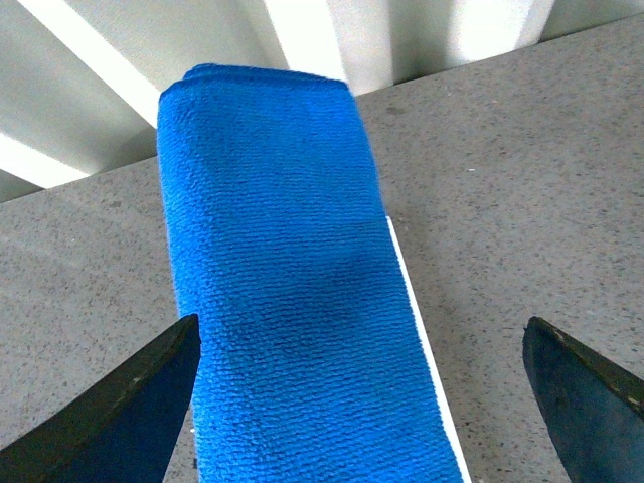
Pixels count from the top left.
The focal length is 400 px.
[request] Fingertips to the bright blue fluffy towel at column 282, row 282: how far? No need to be exact.
[reply] 6cm
